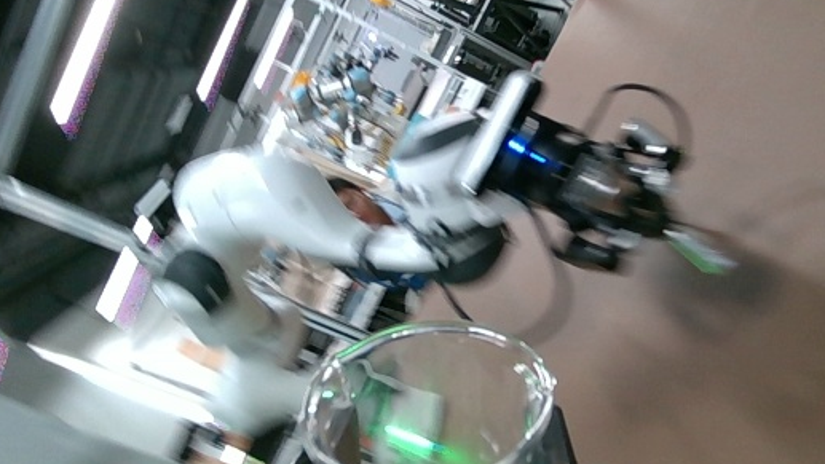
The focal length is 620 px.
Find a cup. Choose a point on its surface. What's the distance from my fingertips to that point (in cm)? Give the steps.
Where the fingertips would meet: pixel (443, 433), depth ≈ 16.4 cm
Cup: pixel (425, 421), depth ≈ 15.3 cm
Ahead = object depth - fingertip depth = 15.3 - 16.4 = -1.1 cm
Right of the fingertips ≈ -0.4 cm
Down from the fingertips ≈ -0.7 cm
Distance = sqrt(ahead^2 + right^2 + down^2) = sqrt((-1.1)^2 + (-0.4)^2 + (-0.7)^2) = 1.4 cm
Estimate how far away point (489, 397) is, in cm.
15.3
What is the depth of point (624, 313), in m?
0.724
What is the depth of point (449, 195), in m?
0.515
